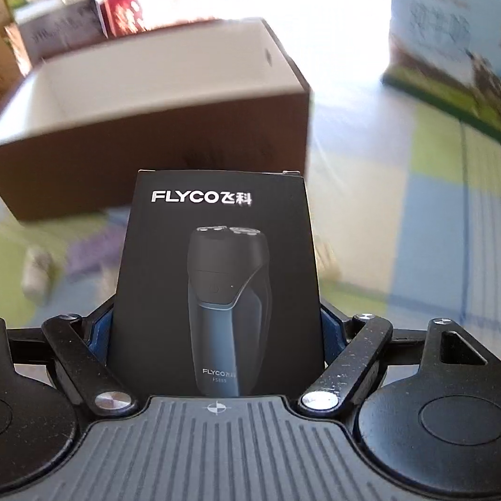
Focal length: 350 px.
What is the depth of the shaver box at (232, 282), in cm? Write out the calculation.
True span ≈ 6.8 cm
Edges: (118, 285), (316, 281)
Apparent span = √((316 - 118)² + (285 - 281)²) = 198 px
Distance = focal length · true span / apparent span = 350 · 6.8 / 198 = 12.0 cm
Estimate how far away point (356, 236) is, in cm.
31.9
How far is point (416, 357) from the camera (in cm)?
7.8
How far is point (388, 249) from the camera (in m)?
0.303
